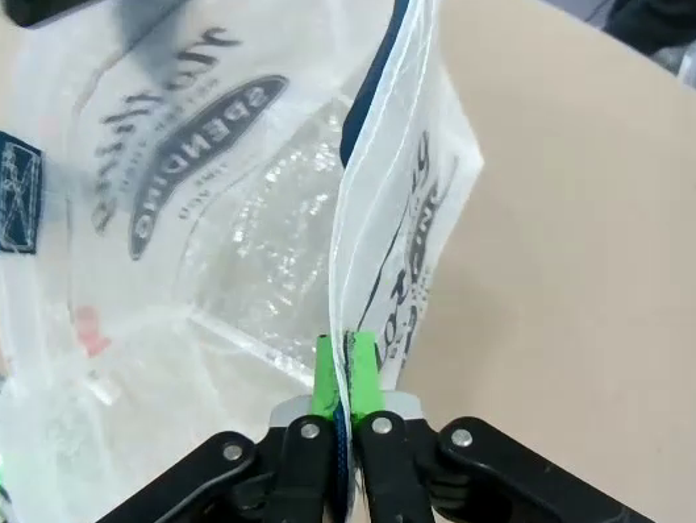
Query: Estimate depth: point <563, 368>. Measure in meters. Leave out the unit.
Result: 0.291
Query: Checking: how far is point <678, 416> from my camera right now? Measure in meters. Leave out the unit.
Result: 0.280
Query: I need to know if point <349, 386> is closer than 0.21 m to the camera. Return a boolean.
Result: True
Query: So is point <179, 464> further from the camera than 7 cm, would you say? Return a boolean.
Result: True
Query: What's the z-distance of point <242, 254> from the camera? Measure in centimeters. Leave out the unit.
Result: 34.3
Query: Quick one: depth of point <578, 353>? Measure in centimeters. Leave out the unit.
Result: 29.0
